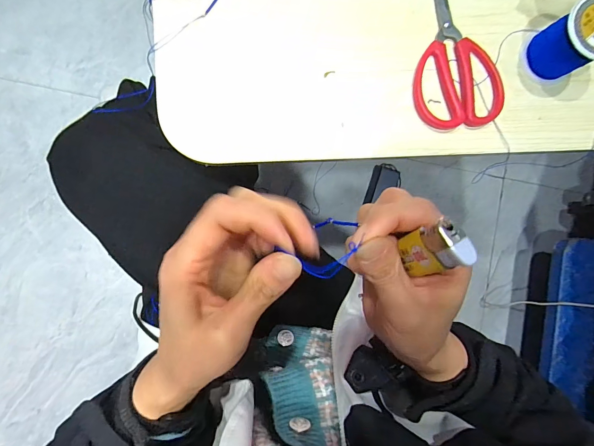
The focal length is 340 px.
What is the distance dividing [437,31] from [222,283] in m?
0.31

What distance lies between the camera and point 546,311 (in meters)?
0.79

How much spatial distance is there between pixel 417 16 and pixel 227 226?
30.7 centimetres

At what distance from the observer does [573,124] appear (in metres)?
0.36

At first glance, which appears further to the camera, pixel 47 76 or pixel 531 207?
pixel 531 207

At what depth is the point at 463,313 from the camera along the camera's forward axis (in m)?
0.92

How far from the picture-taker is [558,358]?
760 millimetres

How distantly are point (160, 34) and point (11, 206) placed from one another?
0.68 meters

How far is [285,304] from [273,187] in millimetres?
480

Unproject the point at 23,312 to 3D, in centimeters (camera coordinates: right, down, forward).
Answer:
(-63.6, 20.7, 76.4)

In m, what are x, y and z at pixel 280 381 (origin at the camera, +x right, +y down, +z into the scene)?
(-0.014, 0.136, 0.294)

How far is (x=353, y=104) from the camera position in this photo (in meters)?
0.32

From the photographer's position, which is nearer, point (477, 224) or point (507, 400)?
point (507, 400)

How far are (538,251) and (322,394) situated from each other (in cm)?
84.4

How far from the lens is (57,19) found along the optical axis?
2.403 ft

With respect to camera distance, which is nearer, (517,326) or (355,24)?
(355,24)

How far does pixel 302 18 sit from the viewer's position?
0.32 metres

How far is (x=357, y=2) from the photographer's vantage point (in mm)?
325

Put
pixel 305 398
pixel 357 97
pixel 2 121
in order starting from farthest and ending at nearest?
pixel 2 121, pixel 357 97, pixel 305 398

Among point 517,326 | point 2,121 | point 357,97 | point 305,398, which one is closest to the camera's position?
point 305,398

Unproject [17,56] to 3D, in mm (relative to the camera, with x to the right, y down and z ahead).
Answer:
(-623, -370, 724)

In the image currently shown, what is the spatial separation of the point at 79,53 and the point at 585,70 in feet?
2.95

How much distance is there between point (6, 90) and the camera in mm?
717
